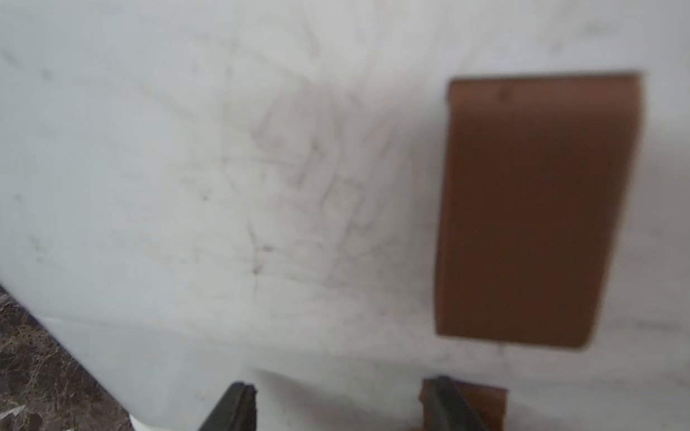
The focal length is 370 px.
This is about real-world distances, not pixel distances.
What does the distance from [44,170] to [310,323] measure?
0.060 m

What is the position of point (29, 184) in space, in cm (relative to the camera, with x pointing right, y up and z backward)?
(-6.4, 0.6, -7.4)

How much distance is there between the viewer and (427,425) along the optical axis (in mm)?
96

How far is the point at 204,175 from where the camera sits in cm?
6.5

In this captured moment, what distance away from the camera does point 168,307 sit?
9.1 centimetres

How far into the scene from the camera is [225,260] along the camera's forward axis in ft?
0.248

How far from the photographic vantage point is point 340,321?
81 millimetres

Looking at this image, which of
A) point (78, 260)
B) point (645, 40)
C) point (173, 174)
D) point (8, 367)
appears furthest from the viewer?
point (8, 367)

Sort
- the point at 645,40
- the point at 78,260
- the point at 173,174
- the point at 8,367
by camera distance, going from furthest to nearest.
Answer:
the point at 8,367 > the point at 78,260 > the point at 173,174 > the point at 645,40

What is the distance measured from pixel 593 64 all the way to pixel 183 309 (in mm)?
90

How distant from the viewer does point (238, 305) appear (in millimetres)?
84

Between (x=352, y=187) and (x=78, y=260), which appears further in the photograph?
(x=78, y=260)

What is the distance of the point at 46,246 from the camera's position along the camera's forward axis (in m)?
0.086

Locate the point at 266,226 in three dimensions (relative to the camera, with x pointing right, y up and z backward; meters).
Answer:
(-0.015, -0.002, -0.069)

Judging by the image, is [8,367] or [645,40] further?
[8,367]

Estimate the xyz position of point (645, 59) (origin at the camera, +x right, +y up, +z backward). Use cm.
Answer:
(3.6, 1.8, -4.5)

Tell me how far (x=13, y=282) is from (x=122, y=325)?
29 millimetres

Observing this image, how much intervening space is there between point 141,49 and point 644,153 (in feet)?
0.236

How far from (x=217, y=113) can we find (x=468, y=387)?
0.246 feet

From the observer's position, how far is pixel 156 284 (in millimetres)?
86

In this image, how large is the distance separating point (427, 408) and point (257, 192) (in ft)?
0.217

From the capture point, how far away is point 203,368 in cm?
10.8
